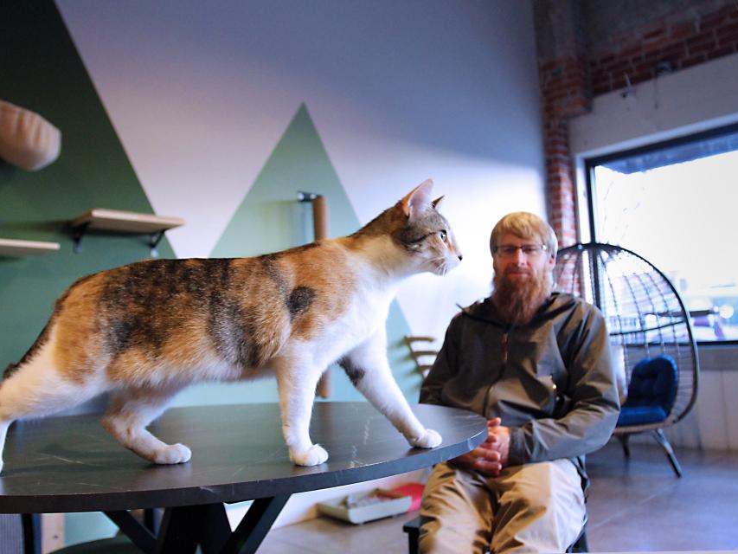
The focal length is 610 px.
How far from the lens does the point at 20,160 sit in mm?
2315

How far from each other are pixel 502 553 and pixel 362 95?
304 centimetres

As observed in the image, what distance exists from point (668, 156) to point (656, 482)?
2564 millimetres

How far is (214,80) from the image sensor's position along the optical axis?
311 cm

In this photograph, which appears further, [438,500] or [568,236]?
[568,236]

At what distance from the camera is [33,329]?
2.47 meters

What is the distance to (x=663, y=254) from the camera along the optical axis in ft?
15.3

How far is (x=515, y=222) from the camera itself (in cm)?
182

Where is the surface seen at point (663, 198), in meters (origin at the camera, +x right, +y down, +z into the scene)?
(2.28, -0.61, 4.74)

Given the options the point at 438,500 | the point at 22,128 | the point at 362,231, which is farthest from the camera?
the point at 22,128

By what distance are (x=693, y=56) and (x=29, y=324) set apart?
4.62 m

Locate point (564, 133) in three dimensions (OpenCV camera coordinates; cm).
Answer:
(164, -120, 511)

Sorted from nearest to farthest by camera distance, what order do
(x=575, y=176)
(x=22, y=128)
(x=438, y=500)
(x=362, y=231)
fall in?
(x=362, y=231), (x=438, y=500), (x=22, y=128), (x=575, y=176)

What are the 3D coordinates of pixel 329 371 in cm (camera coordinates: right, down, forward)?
(-21, 51, 330)

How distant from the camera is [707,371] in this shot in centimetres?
434

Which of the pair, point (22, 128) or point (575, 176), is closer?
point (22, 128)

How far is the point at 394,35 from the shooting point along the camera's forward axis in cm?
407

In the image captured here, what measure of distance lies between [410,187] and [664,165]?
2235 millimetres

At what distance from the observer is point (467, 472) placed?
156 cm

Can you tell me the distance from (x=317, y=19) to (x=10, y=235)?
82.9 inches

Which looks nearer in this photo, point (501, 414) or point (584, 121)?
point (501, 414)

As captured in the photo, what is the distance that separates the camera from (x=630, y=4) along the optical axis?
4874 mm

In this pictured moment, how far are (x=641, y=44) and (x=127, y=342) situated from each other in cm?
497
